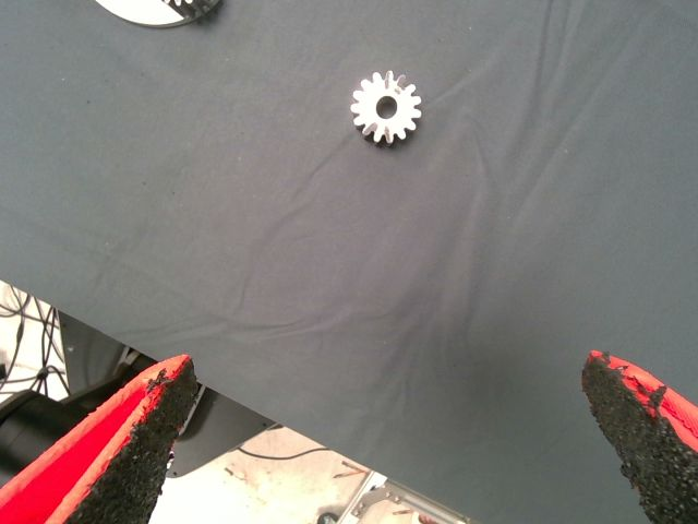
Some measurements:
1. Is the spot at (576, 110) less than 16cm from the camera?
no
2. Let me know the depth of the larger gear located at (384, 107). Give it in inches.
about 12.6in
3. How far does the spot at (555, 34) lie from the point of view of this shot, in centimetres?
about 32.2cm
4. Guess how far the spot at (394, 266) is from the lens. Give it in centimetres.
about 35.9cm
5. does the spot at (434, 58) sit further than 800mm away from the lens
no
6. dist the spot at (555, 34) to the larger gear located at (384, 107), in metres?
about 0.146m
